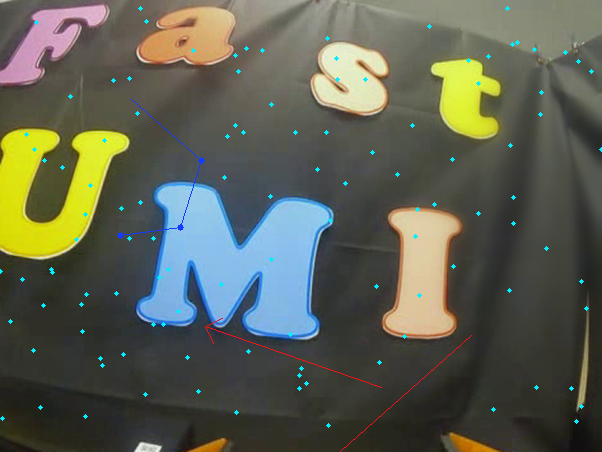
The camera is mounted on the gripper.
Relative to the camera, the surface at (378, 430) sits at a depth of 27 inches.
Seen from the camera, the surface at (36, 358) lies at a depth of 25 inches.
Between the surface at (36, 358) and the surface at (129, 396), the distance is 8 inches.
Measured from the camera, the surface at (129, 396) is 25 inches away.
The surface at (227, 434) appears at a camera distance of 25 inches.
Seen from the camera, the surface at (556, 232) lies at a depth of 31 inches.
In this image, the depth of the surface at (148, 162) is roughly 30 inches.
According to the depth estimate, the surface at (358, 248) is 30 inches from the camera.
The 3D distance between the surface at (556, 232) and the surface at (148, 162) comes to 35 inches.
